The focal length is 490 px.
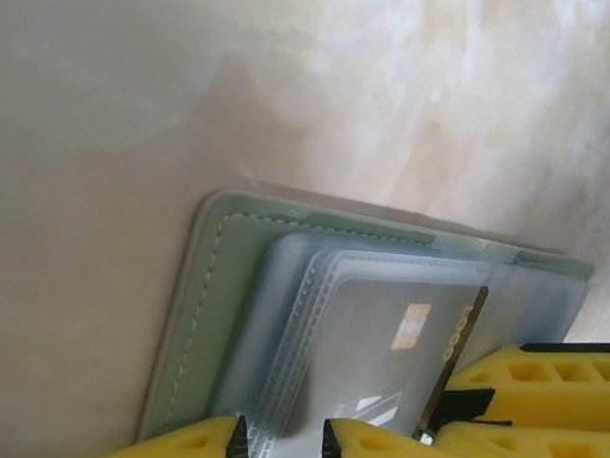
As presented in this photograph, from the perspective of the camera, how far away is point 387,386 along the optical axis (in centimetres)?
11.3

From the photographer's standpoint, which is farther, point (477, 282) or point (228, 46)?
point (477, 282)

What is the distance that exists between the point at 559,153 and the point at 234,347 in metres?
0.109

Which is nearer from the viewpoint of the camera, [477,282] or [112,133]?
[112,133]

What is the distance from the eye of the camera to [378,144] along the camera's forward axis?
0.095 metres

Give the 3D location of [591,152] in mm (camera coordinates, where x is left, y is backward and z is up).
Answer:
(-87, -154, 23)

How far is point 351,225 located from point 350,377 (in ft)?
0.104

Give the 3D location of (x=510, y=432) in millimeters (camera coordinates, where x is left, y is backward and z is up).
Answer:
(-48, -114, -48)

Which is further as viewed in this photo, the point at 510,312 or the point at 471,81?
the point at 510,312

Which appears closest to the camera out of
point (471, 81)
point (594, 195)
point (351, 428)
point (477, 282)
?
point (351, 428)

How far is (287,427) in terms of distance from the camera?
95 mm

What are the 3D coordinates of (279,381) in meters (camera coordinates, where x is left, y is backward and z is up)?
(0.005, -0.089, -0.028)

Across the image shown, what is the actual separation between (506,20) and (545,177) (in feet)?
0.175

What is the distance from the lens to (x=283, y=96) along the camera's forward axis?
3.05 inches

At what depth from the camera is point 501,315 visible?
5.67 inches

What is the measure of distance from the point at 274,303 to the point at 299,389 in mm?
21

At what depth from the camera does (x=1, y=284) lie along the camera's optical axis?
61 mm

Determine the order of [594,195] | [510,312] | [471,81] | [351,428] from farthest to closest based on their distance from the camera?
[594,195] → [510,312] → [471,81] → [351,428]

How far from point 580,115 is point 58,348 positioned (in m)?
0.142

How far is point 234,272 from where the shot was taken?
0.079 metres

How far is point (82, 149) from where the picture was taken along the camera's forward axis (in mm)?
61

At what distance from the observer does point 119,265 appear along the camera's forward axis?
0.070 metres
